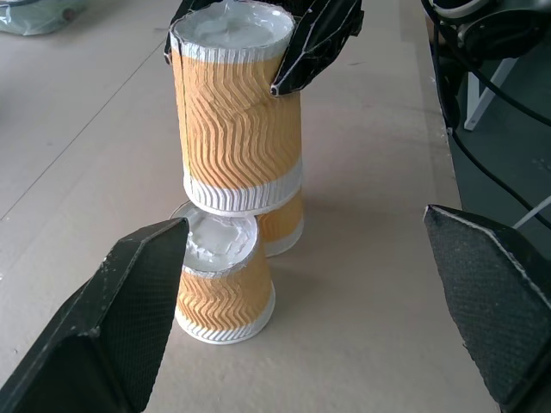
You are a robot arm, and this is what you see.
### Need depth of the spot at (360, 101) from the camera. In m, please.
0.387 m

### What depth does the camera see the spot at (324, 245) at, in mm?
260 mm

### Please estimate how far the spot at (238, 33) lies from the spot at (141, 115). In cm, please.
26.0 cm

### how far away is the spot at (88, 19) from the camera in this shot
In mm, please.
508 mm

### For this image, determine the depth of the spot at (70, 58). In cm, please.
44.1 cm

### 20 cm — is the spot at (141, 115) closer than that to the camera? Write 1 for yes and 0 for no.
0

